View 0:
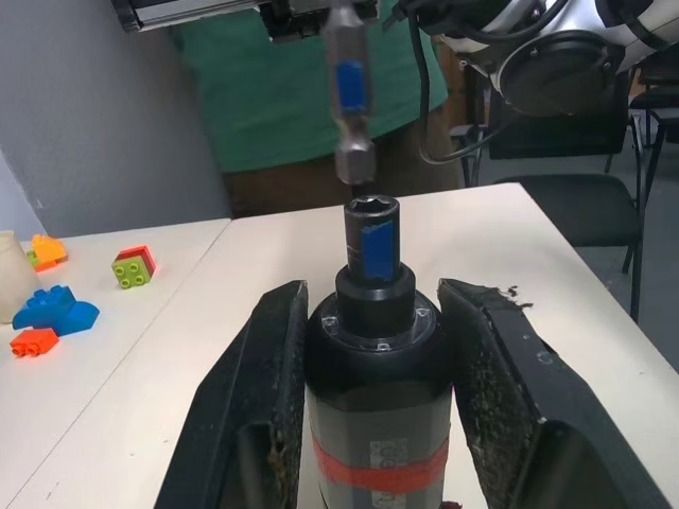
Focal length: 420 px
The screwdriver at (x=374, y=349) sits eight centimetres from the camera.
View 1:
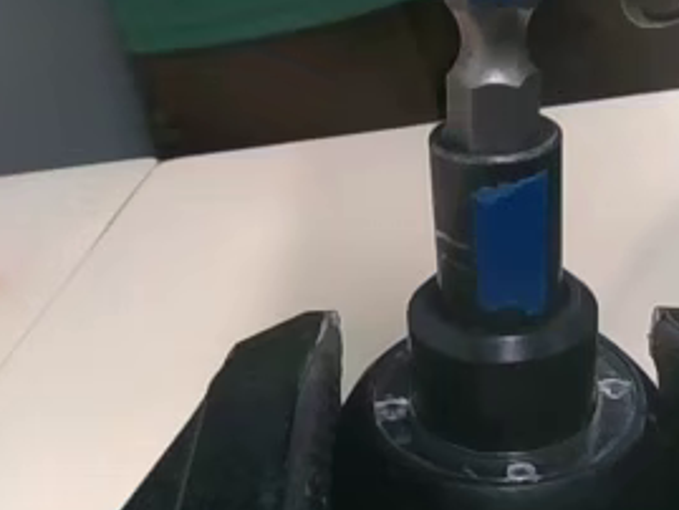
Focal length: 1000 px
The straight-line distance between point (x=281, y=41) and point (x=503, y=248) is sixty centimetres.
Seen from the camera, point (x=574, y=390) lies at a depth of eight centimetres.
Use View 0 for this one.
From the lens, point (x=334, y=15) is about seven centimetres away.
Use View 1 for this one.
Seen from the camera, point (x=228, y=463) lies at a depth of seven centimetres.
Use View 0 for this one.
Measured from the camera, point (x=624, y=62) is twenty-five centimetres away.
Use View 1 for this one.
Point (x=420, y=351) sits eight centimetres from the camera.
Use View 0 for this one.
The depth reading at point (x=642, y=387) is twenty-five centimetres.
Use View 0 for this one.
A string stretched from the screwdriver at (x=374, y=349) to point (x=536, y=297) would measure thirty centimetres.
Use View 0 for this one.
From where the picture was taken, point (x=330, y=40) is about seven centimetres away.
